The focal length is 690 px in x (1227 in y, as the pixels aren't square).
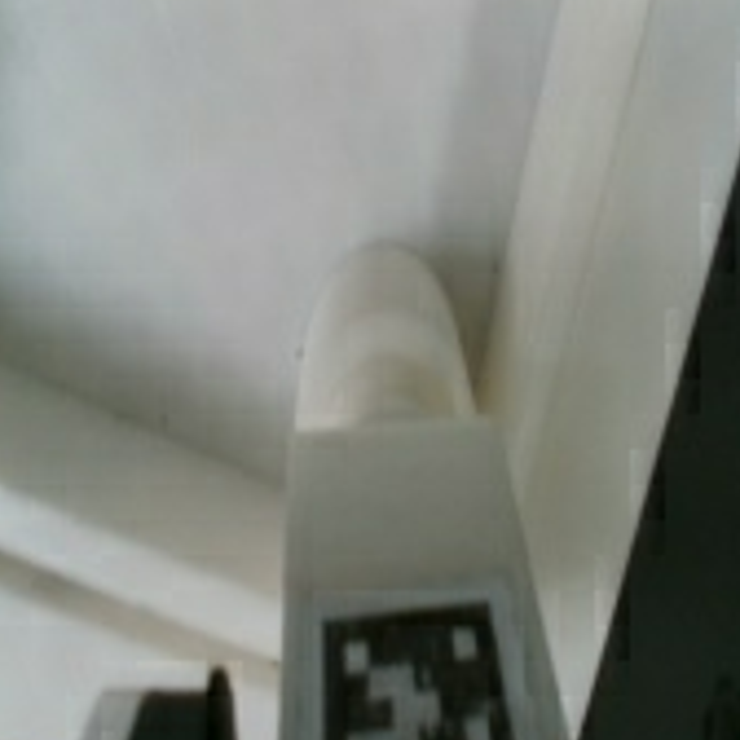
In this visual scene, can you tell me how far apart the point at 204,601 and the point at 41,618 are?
27 mm

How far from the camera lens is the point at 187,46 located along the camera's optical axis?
131 millimetres

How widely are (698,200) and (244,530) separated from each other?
88 mm

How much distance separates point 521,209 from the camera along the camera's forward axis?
5.30 inches

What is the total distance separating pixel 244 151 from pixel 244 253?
0.011 m

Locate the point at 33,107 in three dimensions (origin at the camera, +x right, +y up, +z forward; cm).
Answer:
(-6.1, 2.7, 13.2)

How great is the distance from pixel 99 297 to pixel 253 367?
1.17 inches

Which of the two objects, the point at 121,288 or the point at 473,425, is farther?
the point at 121,288

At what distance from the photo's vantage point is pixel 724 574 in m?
0.160

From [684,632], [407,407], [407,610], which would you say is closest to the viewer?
[407,610]

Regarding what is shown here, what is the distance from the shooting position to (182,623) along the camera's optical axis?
126 millimetres

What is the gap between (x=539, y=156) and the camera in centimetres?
12.9

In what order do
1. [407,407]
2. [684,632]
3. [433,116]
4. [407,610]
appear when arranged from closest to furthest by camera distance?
1. [407,610]
2. [407,407]
3. [433,116]
4. [684,632]

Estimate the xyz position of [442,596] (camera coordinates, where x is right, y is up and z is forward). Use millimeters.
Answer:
(9, -16, 85)

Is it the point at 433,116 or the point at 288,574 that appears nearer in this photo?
the point at 288,574

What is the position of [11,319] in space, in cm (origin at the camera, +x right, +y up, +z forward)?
(-6.8, 0.5, 13.9)

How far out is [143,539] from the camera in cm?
12.4

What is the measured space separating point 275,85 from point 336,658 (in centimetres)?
7.3

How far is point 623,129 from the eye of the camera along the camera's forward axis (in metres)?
0.111

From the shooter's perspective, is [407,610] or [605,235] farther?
[605,235]

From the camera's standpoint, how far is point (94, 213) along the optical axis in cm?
13.6

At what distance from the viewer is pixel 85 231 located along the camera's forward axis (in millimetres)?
137

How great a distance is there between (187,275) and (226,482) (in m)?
0.024
